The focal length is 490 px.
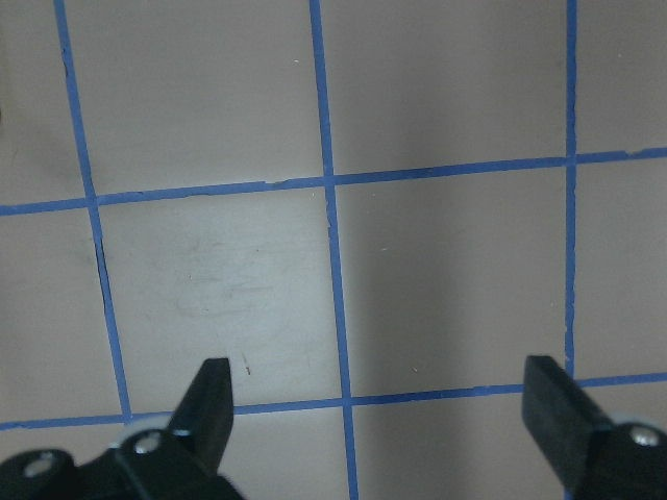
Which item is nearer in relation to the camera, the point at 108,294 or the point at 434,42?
the point at 434,42

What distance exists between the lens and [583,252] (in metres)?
0.495

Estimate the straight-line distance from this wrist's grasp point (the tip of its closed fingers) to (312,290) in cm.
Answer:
34.7

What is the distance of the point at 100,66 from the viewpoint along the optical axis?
0.463m

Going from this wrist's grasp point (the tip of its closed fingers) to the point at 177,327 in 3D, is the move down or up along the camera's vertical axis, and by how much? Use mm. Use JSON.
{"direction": "down", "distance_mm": 45}

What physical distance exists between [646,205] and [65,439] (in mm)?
661

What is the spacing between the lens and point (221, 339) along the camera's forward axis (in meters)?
0.513

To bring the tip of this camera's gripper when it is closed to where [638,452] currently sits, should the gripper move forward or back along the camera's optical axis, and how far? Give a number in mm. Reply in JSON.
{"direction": "back", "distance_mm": 66}

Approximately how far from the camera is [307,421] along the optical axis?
1.738 feet

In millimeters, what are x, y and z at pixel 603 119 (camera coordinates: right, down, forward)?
(254, -125, 471)

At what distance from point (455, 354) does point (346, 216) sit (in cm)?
18.7

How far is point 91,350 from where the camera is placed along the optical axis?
0.515 metres

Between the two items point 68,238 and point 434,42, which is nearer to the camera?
point 434,42

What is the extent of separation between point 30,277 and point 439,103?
44.9 centimetres

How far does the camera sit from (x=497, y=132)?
0.474m

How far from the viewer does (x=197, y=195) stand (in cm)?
48.6

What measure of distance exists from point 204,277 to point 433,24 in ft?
1.091

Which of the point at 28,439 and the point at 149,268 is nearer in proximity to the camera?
the point at 149,268

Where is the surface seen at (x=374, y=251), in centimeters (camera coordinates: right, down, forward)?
(3.3, 0.3, 49.6)

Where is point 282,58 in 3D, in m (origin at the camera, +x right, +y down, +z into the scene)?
(-0.056, -0.180, 0.462)

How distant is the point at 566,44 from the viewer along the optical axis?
0.459m

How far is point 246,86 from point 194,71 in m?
0.051

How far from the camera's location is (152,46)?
460mm

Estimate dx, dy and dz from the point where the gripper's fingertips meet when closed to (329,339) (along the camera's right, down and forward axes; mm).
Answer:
(-24, 57, 354)

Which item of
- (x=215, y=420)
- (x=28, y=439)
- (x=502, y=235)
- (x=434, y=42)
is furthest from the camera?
(x=28, y=439)

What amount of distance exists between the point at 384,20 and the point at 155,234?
1.001 ft

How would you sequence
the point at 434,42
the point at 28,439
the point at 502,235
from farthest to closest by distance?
the point at 28,439 → the point at 502,235 → the point at 434,42
